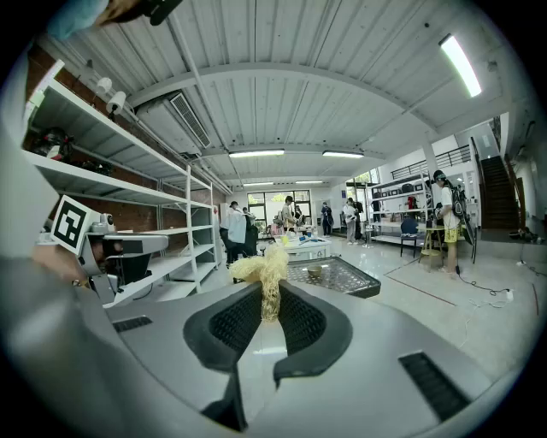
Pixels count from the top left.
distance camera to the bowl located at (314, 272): 0.83 m
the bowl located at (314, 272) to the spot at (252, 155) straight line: 2.60 m
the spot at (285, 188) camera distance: 5.19 m
